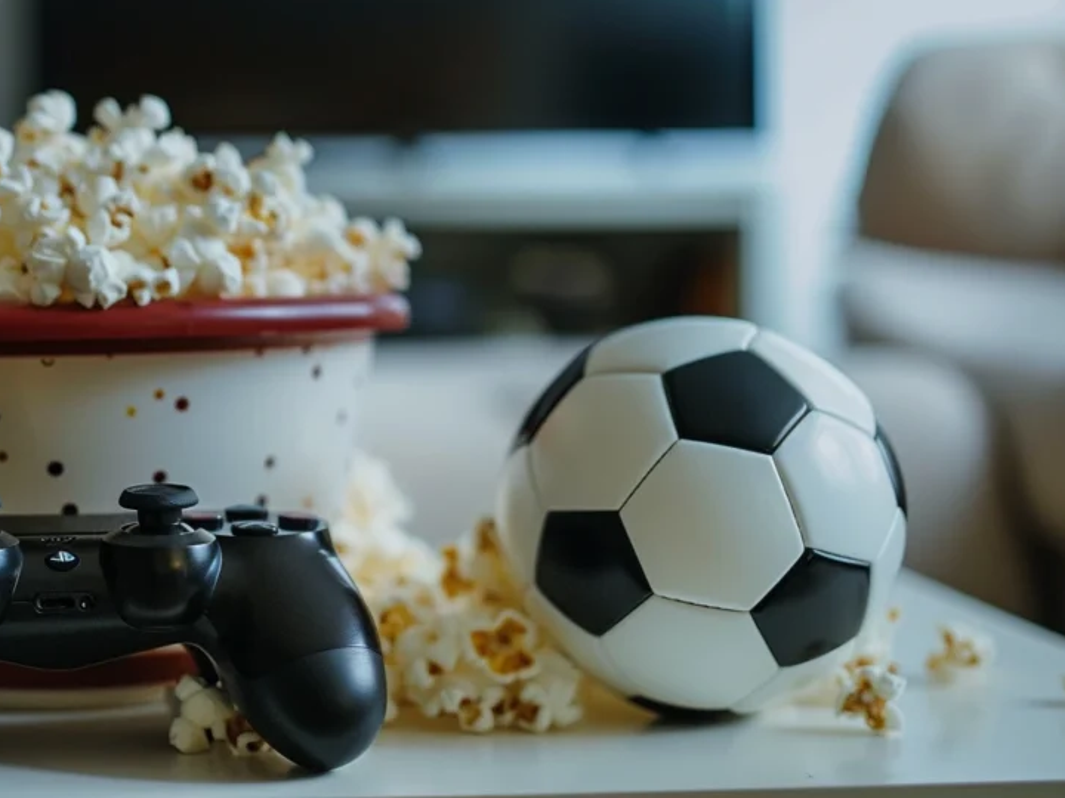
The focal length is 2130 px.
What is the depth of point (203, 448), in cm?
62.7
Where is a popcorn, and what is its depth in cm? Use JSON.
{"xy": [64, 217], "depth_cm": 60.6}
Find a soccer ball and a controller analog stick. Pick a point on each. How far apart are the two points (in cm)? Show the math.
Soccer ball: at (703, 515), depth ≈ 58.4 cm
Controller analog stick: at (160, 559), depth ≈ 54.5 cm
Difference in the image plane ≈ 14.5 cm
Depth difference = 58.4 − 54.5 = 3.9 cm
Total distance = √(difference in the image plane² + depth difference²) = √(14.5² + 3.9²) = 15.0 cm
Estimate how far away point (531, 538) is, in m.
0.616
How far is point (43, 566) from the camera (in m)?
0.560
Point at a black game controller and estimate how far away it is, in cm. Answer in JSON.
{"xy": [53, 616], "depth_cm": 55.7}
